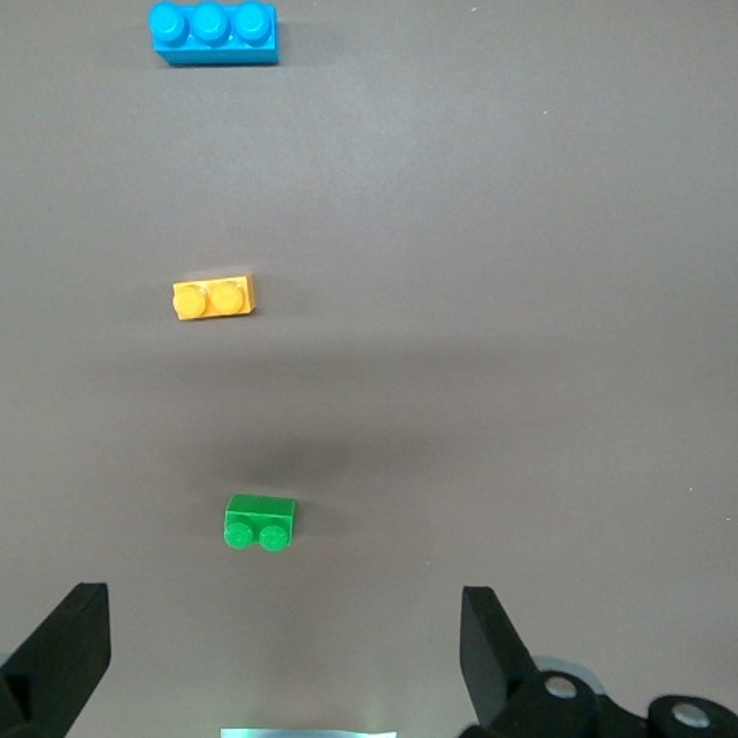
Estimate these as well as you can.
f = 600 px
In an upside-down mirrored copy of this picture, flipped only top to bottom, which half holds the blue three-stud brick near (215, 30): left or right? left
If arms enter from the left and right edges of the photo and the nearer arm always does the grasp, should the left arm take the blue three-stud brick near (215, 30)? yes
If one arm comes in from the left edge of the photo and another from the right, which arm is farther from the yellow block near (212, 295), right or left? right
